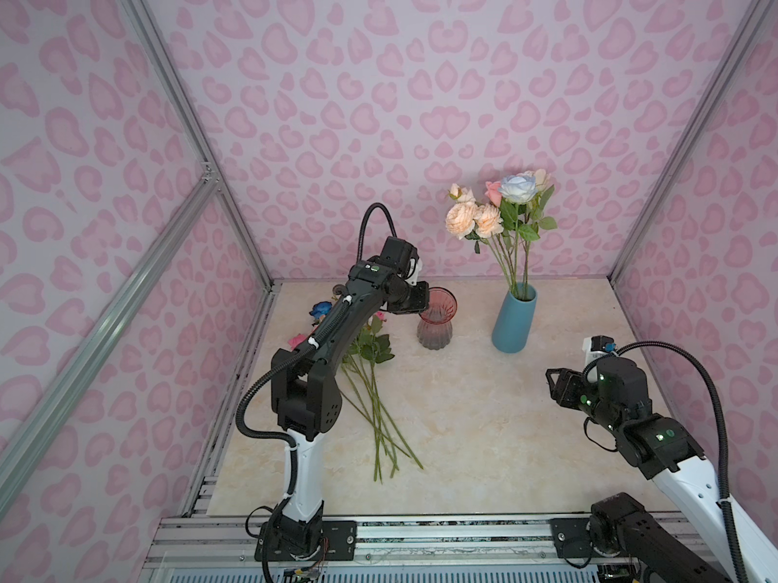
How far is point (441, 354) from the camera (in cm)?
104.0
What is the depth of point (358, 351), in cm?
102.5
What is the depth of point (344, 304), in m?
0.61
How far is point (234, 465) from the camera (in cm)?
85.3
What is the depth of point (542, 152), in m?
0.94
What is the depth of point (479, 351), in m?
1.06
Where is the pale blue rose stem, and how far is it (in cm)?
(518, 190), 73.2 cm
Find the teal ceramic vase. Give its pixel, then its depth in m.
(510, 334), 1.034 m
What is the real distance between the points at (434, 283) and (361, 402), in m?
0.48
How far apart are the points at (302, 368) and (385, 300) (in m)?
0.20
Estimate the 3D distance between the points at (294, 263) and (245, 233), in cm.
17.7
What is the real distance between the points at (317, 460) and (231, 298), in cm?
65.7
